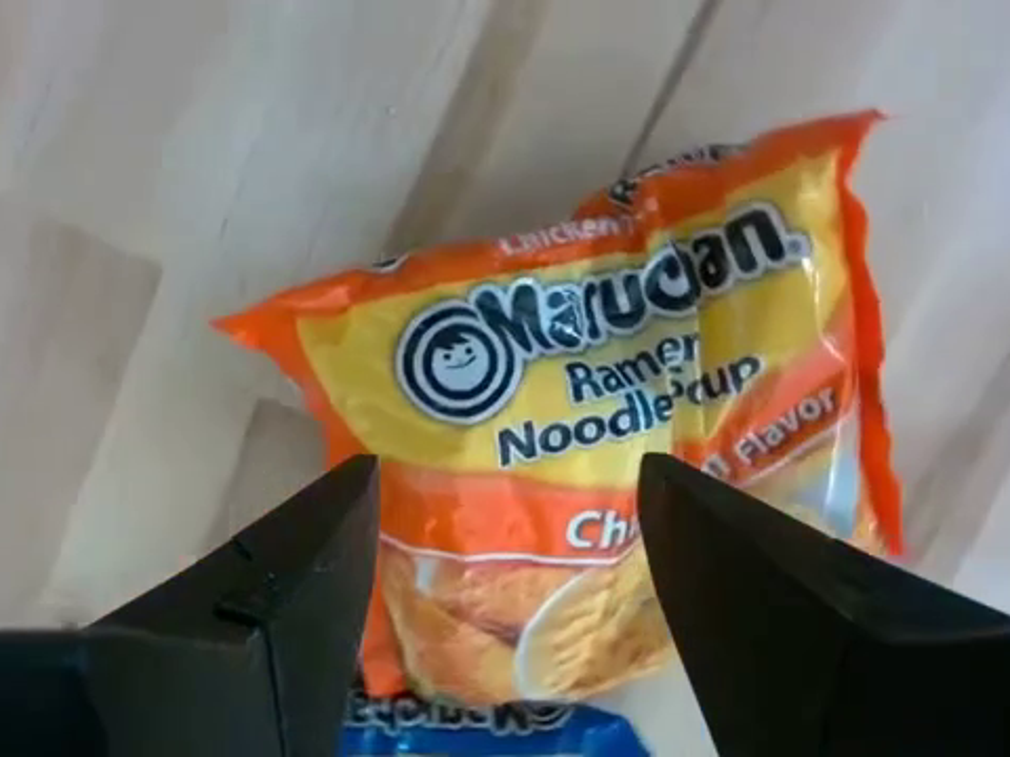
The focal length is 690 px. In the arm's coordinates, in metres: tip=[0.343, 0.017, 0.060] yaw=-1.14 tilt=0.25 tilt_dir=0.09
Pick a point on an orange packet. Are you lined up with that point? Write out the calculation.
Orange packet: pixel (592, 421)
Where the gripper would land: (507, 462)
Offset right in the image ≈ 0.017 m
Offset up in the image ≈ 0.008 m
Image right, in the arm's axes = (cos(yaw), sin(yaw)) = (cos(-1.14), sin(-1.14)) = (0.418, -0.909)
Image up, in the arm's axes = (-sin(yaw), cos(yaw)) = (0.909, 0.418)
Move = offset right * image right + offset up * image up = 0.017 * (0.418, -0.909) + 0.008 * (0.909, 0.418) = (0.014, -0.012) m
Target = tip + move = (0.343, 0.017) + (0.014, -0.012) = (0.357, 0.005) m
Length of the move = sqrt(0.014^2 + (-0.012)^2) = 0.018 m
Lined up (within 0.02 m)? 0.018 < 0.02, so yes
